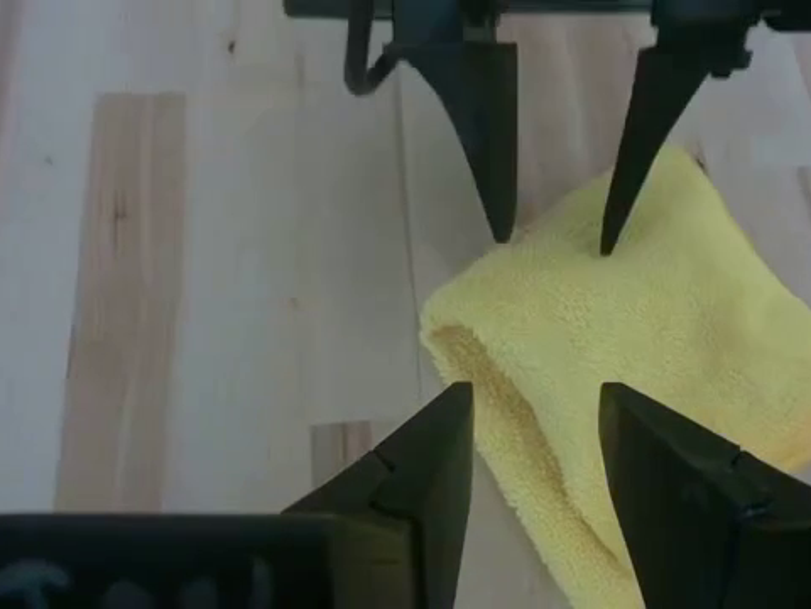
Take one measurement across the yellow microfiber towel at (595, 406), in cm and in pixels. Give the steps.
Real size ≈ 14.1 cm
Edges: (497, 479), (773, 275)
Size in the image = √((773 − 497)² + (479 − 275)²) = 343 px
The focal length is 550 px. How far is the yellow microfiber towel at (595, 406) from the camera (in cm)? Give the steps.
Depth = focal length × real size / size in the image = 550 × 14.1 / 343 = 22.6 cm
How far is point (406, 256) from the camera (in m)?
0.24
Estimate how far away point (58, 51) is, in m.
0.24
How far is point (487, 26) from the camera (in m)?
0.18
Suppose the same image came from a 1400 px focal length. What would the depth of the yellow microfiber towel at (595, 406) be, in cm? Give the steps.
Depth = focal length × real size / size in the image = 1400 × 14.1 / 343 = 57.6 cm
